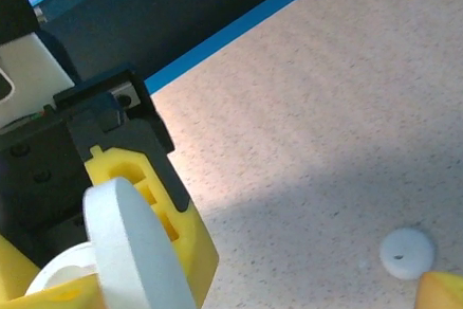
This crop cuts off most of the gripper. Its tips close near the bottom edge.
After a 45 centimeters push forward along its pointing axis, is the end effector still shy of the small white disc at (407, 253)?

no

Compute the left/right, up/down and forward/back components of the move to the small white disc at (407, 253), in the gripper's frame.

right by 0.130 meters, down by 0.190 meters and forward by 0.229 meters

